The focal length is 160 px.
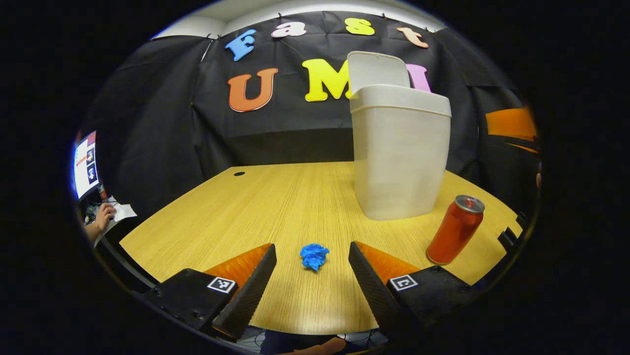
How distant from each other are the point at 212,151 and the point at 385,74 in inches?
36.28

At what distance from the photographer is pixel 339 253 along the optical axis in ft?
0.72

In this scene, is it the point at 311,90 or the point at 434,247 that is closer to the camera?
the point at 434,247

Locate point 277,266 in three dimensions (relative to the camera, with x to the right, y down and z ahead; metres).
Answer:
(-0.052, 0.142, 0.195)

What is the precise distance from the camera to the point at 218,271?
0.264ft

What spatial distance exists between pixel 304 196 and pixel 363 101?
0.983 ft

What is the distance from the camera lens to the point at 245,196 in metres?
0.43

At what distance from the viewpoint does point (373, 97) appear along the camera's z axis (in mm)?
199

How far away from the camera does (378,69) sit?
0.965ft

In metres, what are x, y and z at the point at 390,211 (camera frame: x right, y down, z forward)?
(0.155, 0.068, 0.286)

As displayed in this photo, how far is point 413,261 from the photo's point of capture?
0.18 meters

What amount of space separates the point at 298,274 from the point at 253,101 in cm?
82.2

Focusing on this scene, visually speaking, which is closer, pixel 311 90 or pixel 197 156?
pixel 311 90

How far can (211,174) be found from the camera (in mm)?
831

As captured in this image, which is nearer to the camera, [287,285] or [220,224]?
[287,285]

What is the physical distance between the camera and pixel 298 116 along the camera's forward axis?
67.3cm

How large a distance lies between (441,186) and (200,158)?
1198mm
